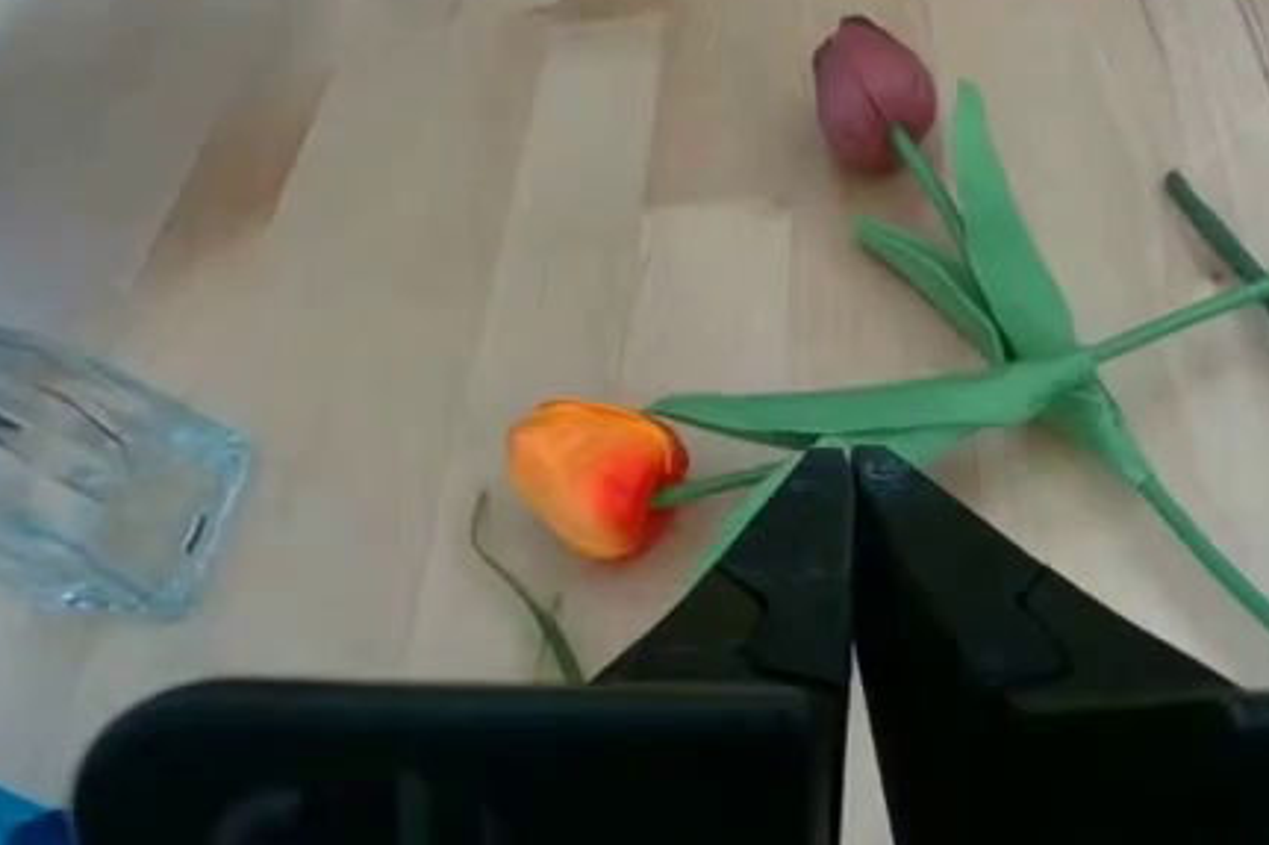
**Next, the distance between the dark red tulip at column 875, row 86 and the orange tulip at column 599, row 475. Use cm. A rough figure will do. Answer in JSON.**
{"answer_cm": 13}

**I'm about to grab the orange tulip at column 599, row 475. How wide is it in cm? A rough figure will do. Answer in JSON.**
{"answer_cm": 4}

**what is distance of the orange tulip at column 599, row 475 to the camera
Use cm. A rough figure will do. Answer in JSON.**
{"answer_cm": 21}

